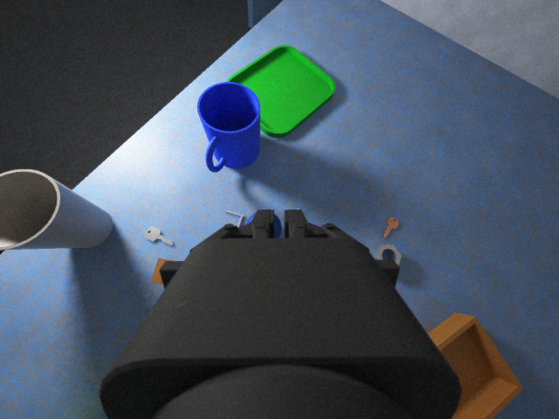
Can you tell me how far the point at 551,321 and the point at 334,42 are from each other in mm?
698

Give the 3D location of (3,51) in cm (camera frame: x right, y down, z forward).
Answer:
(-171.8, -98.8, 129.7)

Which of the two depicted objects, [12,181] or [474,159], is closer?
[12,181]

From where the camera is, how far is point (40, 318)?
0.290 metres

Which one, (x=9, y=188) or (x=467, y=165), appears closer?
(x=9, y=188)

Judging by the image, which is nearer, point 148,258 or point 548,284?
point 148,258

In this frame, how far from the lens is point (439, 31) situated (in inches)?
21.46

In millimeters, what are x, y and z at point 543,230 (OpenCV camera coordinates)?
(519, 40, 409)

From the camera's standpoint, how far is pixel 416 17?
54.9cm

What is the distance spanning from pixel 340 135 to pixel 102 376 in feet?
1.771

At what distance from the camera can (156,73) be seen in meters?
1.361

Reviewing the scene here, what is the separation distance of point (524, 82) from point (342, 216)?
2.043 feet

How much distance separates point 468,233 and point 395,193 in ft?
0.504

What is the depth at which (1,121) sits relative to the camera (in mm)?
1168

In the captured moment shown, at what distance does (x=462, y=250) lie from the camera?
1.247 feet

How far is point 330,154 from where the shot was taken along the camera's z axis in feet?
1.346

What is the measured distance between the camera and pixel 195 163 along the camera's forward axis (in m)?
0.377
